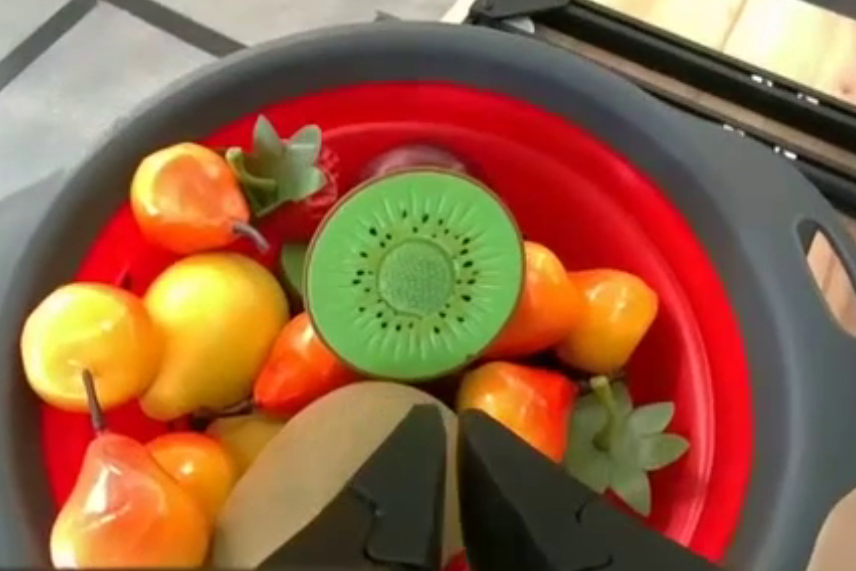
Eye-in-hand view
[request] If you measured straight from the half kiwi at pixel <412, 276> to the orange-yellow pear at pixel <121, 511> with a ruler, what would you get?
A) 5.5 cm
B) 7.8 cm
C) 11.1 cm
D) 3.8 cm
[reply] B) 7.8 cm
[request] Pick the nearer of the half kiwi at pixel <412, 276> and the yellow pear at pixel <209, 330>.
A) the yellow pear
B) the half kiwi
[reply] B) the half kiwi
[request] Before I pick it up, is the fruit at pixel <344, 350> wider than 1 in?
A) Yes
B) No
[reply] A) Yes
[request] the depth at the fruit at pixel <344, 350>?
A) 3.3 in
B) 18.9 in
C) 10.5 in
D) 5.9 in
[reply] D) 5.9 in
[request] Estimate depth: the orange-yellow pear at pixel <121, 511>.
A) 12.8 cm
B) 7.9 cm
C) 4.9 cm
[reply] A) 12.8 cm
